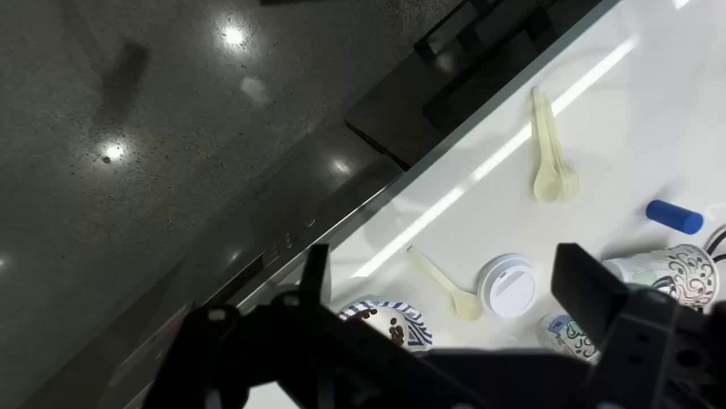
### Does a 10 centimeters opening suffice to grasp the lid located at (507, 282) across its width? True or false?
true

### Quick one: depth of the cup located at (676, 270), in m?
Looks like 0.536 meters.

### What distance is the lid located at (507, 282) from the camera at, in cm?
Close to 54.9 centimeters.

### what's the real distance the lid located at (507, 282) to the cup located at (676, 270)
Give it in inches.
The distance is about 8.4 inches.

